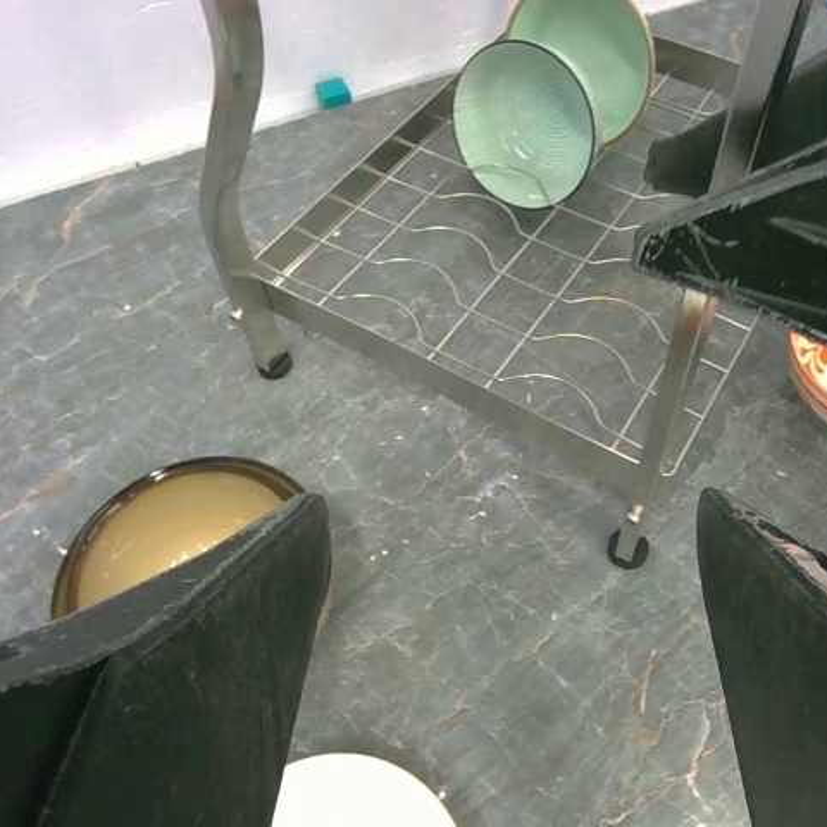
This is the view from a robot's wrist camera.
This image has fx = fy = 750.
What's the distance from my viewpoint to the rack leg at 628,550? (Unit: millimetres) 410
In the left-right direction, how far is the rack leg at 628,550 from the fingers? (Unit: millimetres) 62 to the right
